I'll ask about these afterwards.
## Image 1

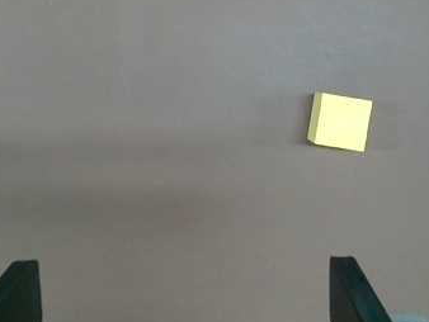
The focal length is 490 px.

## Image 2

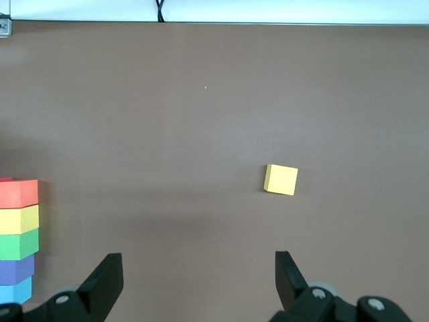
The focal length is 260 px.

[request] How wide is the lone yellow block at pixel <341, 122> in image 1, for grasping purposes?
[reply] Around 6.9 cm, I'd say.
